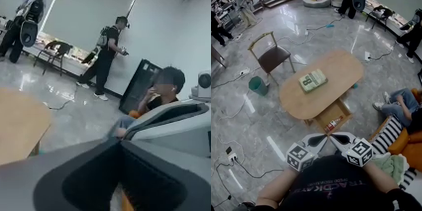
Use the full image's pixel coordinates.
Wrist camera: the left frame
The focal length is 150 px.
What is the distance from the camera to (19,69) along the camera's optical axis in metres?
2.584

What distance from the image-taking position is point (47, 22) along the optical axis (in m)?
3.270

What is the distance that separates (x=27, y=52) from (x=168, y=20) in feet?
11.620

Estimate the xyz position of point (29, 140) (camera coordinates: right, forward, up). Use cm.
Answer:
(-40.6, 78.6, -19.9)

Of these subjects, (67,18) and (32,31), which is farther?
(67,18)

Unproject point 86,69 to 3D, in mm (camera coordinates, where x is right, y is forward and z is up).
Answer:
(-442, 3346, 808)

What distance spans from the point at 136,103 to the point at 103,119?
76.6 cm

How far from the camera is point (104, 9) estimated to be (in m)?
3.026

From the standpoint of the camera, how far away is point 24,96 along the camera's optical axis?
1.096m

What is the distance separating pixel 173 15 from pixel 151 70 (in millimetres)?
1603

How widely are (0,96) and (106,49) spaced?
2.260 m

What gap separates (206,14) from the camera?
5.741 ft

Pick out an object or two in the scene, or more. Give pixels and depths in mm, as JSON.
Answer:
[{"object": "table", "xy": [15, 113], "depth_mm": 897}]

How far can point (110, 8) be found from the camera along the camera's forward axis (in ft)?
9.842

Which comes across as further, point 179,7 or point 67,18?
point 67,18

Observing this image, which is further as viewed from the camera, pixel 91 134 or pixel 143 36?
pixel 143 36

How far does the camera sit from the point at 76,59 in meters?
3.404

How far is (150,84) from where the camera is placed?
260.7 centimetres
